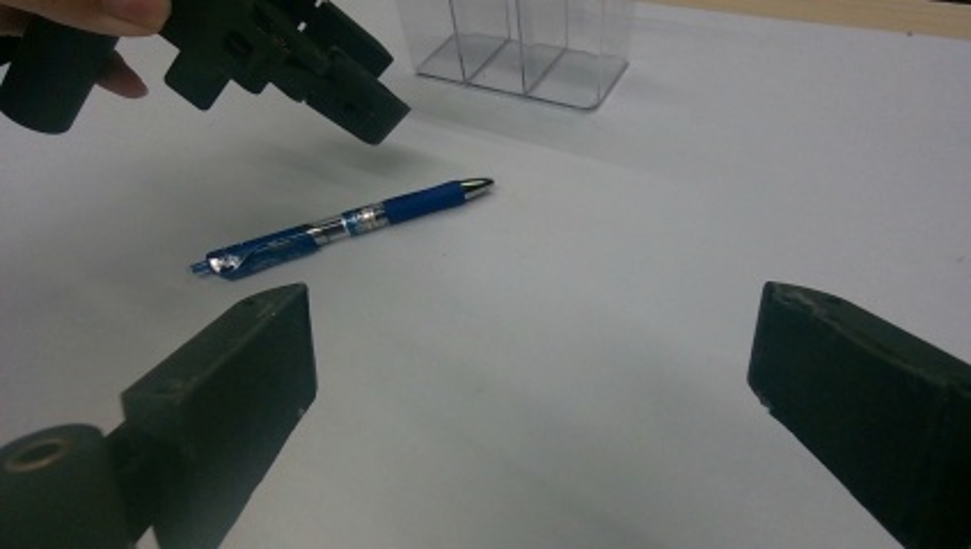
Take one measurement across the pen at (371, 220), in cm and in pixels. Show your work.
Actual size: about 14.9 cm
Opposite edges: (195, 274), (491, 185)
Size in pixels = sqrt((491 - 195)^2 + (274 - 185)^2) = 309 px
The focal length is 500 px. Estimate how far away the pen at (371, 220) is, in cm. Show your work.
Distance from the camera = focal length * actual size / size in pixels = 500 * 14.9 / 309 = 24.1 cm
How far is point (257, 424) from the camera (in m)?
0.075
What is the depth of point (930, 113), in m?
0.243
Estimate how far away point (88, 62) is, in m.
0.192
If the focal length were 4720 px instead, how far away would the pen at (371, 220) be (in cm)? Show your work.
Distance from the camera = focal length * actual size / size in pixels = 4720 * 14.9 / 309 = 227.6 cm
